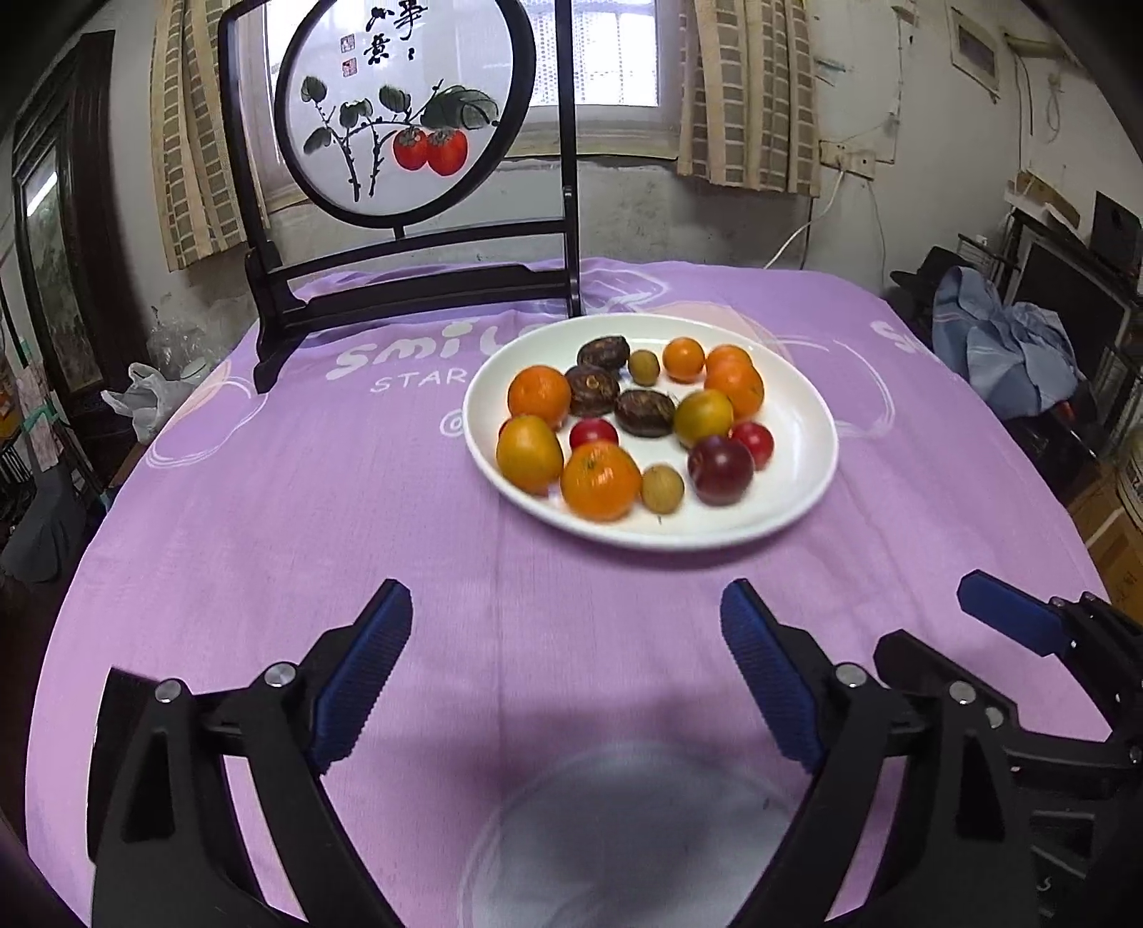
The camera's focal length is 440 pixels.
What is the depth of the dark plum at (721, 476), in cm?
24.8
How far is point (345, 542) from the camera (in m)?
0.243
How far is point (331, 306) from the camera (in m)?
0.418
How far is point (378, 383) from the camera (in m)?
0.359
